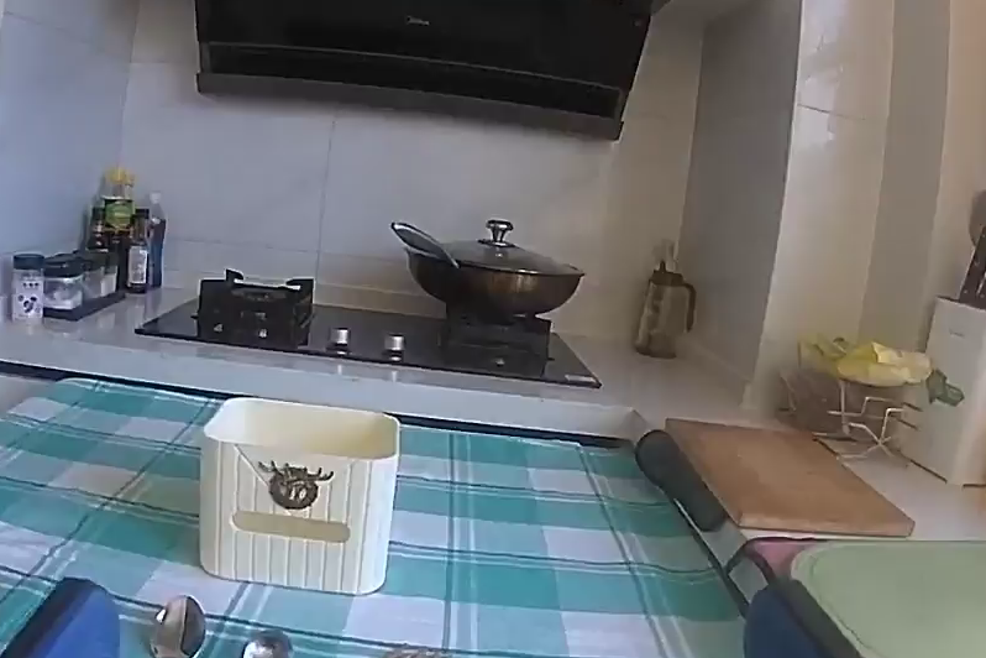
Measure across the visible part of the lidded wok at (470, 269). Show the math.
Real size: about 29.5 cm
Edge pixels: (411, 270), (579, 268)
Size in the image = sqrt((579 - 411)^2 + (270 - 268)^2) = 168 px
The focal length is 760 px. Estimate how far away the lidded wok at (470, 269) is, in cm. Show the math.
Depth = focal length * real size / size in the image = 760 * 29.5 / 168 = 133.5 cm
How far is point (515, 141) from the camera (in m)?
1.584
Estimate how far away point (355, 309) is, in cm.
158.0
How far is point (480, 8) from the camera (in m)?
1.335
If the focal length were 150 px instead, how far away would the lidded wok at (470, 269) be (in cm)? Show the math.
Depth = focal length * real size / size in the image = 150 * 29.5 / 168 = 26.3 cm
